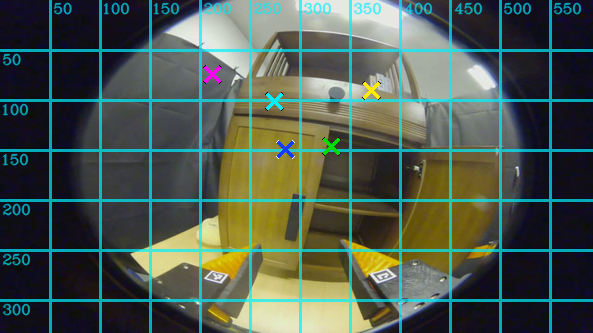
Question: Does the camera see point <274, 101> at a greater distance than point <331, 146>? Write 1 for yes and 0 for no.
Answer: 0

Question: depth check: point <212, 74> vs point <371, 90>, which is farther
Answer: Point <212, 74>

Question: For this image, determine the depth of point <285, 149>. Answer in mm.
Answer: Approximately 356 millimetres

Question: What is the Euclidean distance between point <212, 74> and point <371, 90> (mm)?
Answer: Approximately 1209 millimetres

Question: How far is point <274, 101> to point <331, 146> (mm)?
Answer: Approximately 384 millimetres

